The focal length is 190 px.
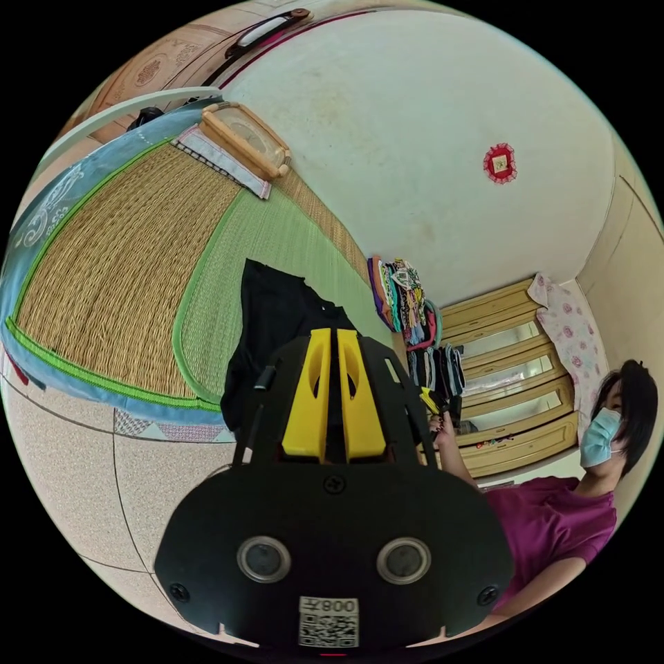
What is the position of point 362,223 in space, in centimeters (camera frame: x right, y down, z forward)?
(21.9, -94.9, 145.0)

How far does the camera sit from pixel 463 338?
7.907 feet

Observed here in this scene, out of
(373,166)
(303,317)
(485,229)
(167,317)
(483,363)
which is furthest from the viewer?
(483,363)

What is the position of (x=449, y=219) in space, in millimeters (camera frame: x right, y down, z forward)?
(1016, -1052, 1362)

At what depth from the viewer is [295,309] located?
64.0 cm

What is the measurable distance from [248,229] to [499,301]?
124.60 inches

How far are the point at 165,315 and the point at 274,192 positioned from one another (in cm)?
80.4

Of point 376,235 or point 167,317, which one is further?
point 376,235

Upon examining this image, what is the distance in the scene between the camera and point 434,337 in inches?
83.91

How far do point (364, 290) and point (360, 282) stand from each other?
7.2 cm

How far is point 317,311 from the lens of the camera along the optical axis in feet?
2.515

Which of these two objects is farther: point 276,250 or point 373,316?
point 373,316

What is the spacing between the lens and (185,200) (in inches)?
14.57

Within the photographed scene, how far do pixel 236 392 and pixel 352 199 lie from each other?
4.830 feet

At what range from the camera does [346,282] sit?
1.194 meters

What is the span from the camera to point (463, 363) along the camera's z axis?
2.346m

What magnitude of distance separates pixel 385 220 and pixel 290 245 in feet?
3.471

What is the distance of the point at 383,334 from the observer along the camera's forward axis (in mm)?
1579

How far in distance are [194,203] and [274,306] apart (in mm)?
417

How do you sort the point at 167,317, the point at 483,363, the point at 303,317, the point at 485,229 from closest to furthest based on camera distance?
the point at 167,317, the point at 303,317, the point at 485,229, the point at 483,363

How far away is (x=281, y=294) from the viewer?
0.601 m

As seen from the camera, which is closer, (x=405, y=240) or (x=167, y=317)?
(x=167, y=317)

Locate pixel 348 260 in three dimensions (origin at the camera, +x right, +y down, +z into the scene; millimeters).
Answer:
(90, -557, 1332)
